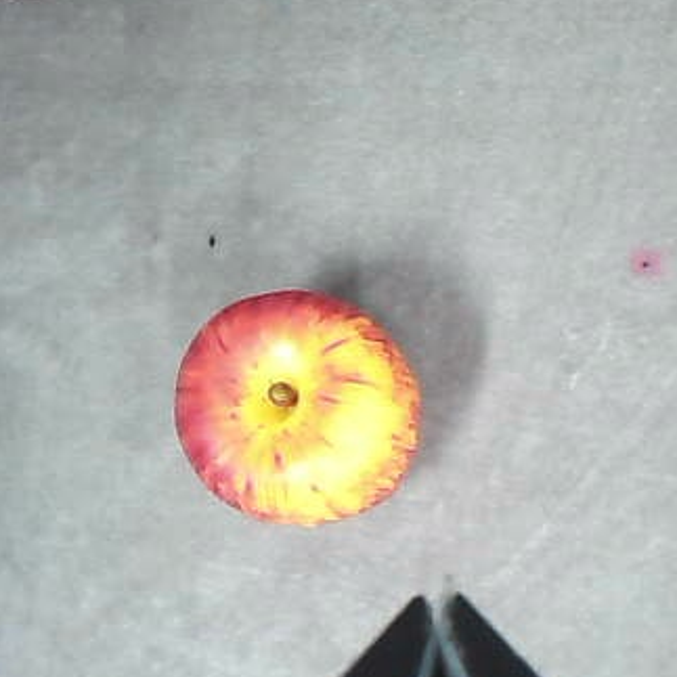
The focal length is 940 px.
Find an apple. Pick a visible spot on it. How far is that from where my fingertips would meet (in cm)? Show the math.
Where the fingertips would meet: pixel (441, 619), depth ≈ 13.4 cm
Apple: pixel (296, 397), depth ≈ 28.4 cm
Ahead = object depth − fingertip depth = 28.4 − 13.4 = 15.0 cm
Right of the fingertips ≈ -4.4 cm
Down from the fingertips ≈ -3.8 cm
Distance = √(ahead² + right² + down²) = √(15.0² + (-4.4)² + (-3.8)²) = 16.1 cm
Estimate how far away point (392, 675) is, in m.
0.103
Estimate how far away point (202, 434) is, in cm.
28.7
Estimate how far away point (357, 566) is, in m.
0.342
